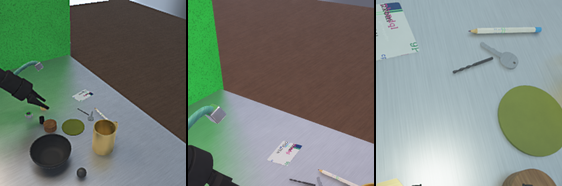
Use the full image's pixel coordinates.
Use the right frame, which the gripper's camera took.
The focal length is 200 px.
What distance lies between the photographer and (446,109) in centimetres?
21.7

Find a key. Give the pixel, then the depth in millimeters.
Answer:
[504,57], 265 millimeters

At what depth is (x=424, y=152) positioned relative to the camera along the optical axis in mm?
193

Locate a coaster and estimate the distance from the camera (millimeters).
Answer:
(532,121), 230 millimeters

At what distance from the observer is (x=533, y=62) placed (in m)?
0.28

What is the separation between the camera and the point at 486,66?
0.841ft

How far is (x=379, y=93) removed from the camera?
0.21 m

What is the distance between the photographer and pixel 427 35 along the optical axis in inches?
10.18

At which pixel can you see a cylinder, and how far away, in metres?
(530, 177), 0.179 metres

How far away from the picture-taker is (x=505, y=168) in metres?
0.20

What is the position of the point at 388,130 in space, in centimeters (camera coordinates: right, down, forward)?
(-7.8, 3.6, 19.5)

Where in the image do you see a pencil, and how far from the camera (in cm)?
[506, 30], 28.5 cm

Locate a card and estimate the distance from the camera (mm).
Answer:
[386, 31], 247 mm

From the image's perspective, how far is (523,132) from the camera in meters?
0.22

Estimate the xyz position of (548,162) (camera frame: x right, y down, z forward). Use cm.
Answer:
(8.5, 7.5, 21.5)

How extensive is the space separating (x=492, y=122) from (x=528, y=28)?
0.16 meters
